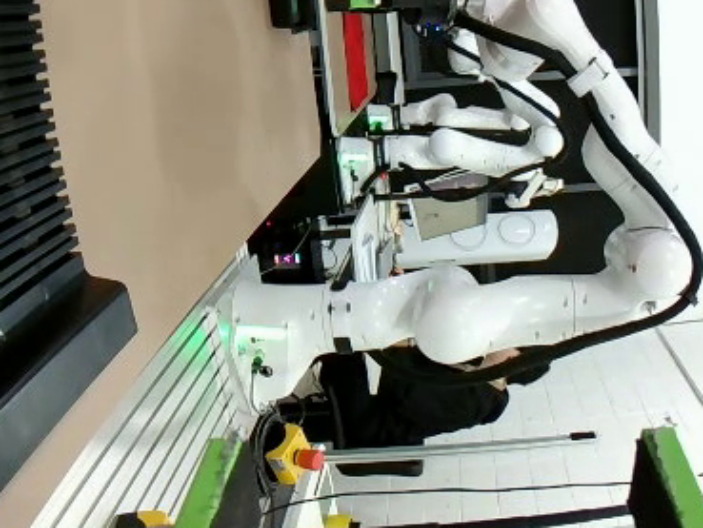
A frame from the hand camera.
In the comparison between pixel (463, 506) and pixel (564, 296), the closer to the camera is pixel (564, 296).
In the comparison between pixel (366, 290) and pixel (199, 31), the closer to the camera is pixel (199, 31).
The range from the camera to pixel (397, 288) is 1066 millimetres.
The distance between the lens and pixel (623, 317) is 971 millimetres.
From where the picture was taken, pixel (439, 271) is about 1064 millimetres away.
